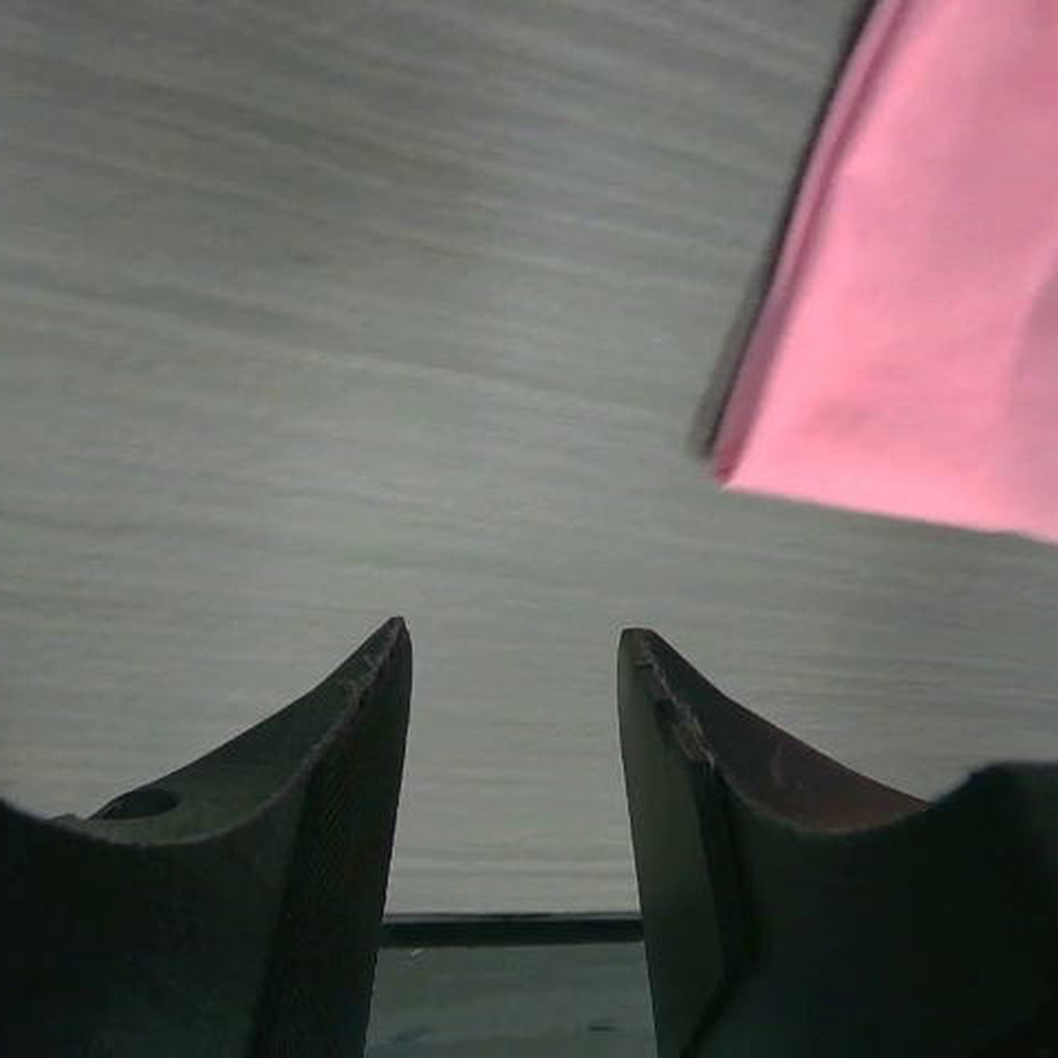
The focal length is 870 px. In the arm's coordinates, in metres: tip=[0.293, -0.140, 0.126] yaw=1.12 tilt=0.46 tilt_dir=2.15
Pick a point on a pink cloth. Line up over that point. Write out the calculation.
Pink cloth: pixel (1015, 230)
Spot straight below the gripper: (423, 416)
Gap right in the picture ≈ 0.177 m
Gap up in the picture ≈ 0.047 m
Picture right, in the arm's axes = (cos(yaw), sin(yaw)) = (cos(1.12), sin(1.12)) = (0.436, 0.900)
Picture up, in the arm's axes = (-sin(yaw), cos(yaw)) = (-0.900, 0.436)
Move = gap right × picture right + gap up × picture up = 0.177 × (0.436, 0.900) + 0.047 × (-0.900, 0.436) = (0.035, 0.180) m
New position = tip + move = (0.293, -0.140) + (0.035, 0.180) = (0.328, 0.040) m
Distance to move = √(0.035² + 0.180²) = 0.183 m
Lined up already (within 0.02 m)? 0.183 ≥ 0.02, so no
